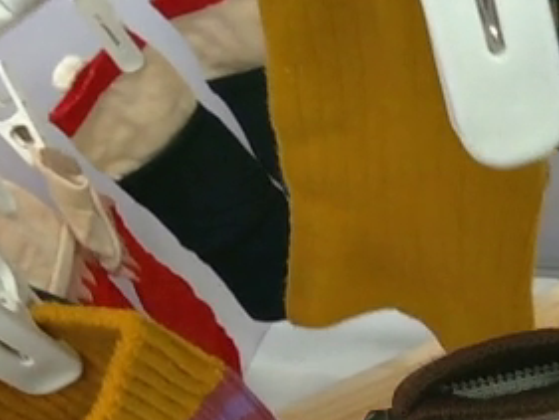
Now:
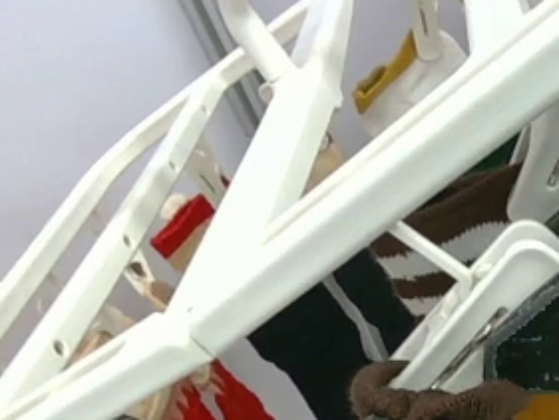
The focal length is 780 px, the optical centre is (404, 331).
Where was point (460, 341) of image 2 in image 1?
moved
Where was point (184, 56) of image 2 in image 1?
out of view
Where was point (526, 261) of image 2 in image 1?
moved
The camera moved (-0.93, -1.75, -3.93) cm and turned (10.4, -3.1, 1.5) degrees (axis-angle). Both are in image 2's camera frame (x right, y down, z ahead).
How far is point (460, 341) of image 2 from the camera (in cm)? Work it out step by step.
Match in image 1: it moved, so can't triangulate
Depth by eye ≈ 15.7 cm
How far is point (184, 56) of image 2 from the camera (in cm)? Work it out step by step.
Match in image 1: out of view, so can't triangulate
Depth by eye ≈ 64.0 cm
